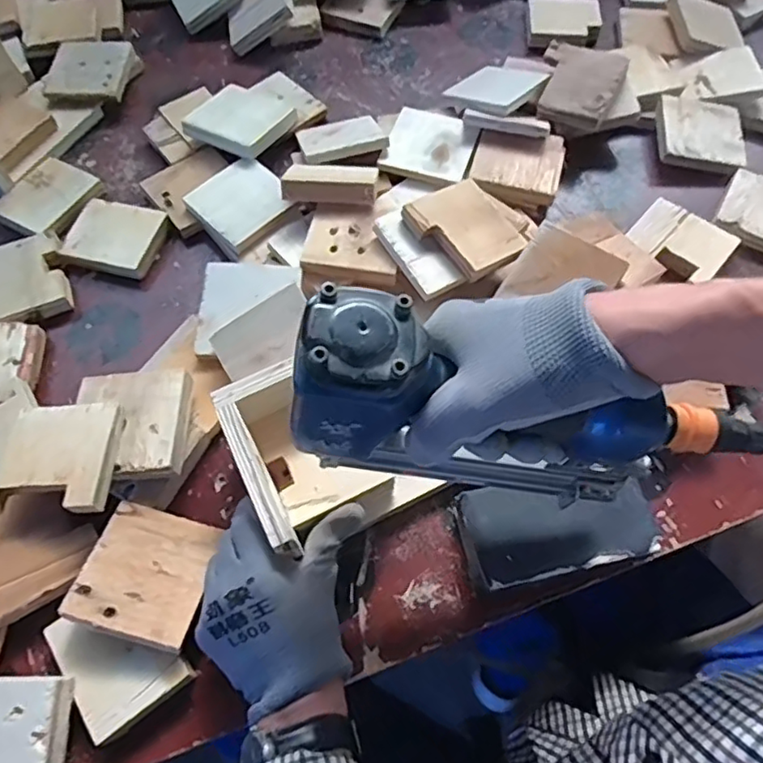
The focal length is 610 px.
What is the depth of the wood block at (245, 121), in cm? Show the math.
Opposite edges: (182, 124), (296, 111)
Real span ≈ 12.8 cm
Apparent span = sqrt((296 - 182)^2 + (124 - 111)^2) = 115 px
Distance = focal length * real span / apparent span = 610 * 12.8 / 115 = 67.9 cm
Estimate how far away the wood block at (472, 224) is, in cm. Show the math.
Opposite edges: (430, 193), (510, 263)
Real span ≈ 9.8 cm
Apparent span = sqrt((510 - 430)^2 + (263 - 193)^2) = 106 px
Distance = focal length * real span / apparent span = 610 * 9.8 / 106 = 56.4 cm
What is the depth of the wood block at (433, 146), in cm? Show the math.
Opposite edges: (388, 135), (471, 158)
Real span ≈ 9.3 cm
Apparent span = sqrt((471 - 388)^2 + (158 - 135)^2) = 86 px
Distance = focal length * real span / apparent span = 610 * 9.3 / 86 = 66.0 cm
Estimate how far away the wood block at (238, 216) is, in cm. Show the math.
Opposite edges: (208, 234), (277, 176)
Real span ≈ 9.2 cm
Apparent span = sqrt((277 - 208)^2 + (234 - 176)^2) = 90 px
Distance = focal length * real span / apparent span = 610 * 9.2 / 90 = 62.4 cm
